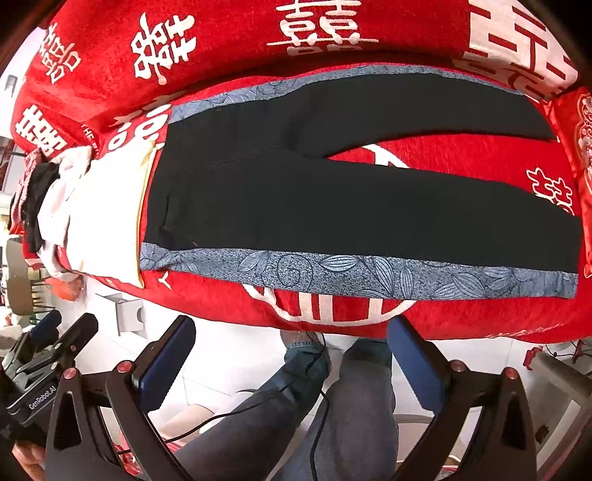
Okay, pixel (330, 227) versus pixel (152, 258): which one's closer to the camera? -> pixel (330, 227)
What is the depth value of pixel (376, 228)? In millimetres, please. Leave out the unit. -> 258
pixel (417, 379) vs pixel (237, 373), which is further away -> pixel (237, 373)
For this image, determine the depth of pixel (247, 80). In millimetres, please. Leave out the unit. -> 373
